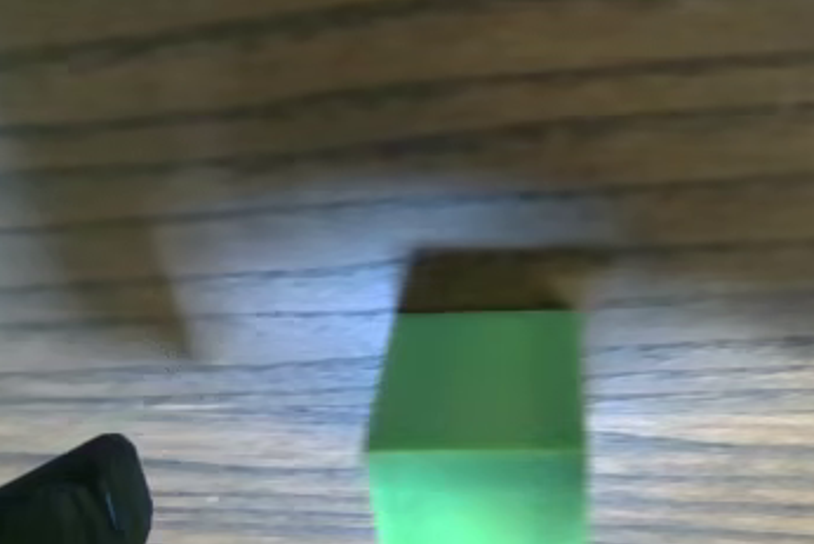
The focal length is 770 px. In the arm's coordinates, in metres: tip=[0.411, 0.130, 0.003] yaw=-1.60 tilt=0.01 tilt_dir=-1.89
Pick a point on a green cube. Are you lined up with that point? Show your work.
Green cube: at (481, 450)
Going straight down, the gripper lands at: (518, 482)
Gap right in the image ≈ -0.004 m
Gap up in the image ≈ 0.013 m
Image right, in the arm's axes = (cos(yaw), sin(yaw)) = (cos(-1.60), sin(-1.60)) = (-0.029, -1.000)
Image up, in the arm's axes = (-sin(yaw), cos(yaw)) = (1.000, -0.029)
Move = gap right · image right + gap up · image up = -0.004 · (-0.029, -1.000) + 0.013 · (1.000, -0.029) = (0.013, 0.004) m
Target = tip + move = (0.411, 0.130) + (0.013, 0.004) = (0.424, 0.134) m
Distance to move = √(0.013² + 0.004²) = 0.014 m
Lined up (within 0.02 m)? 0.014 < 0.02, so yes
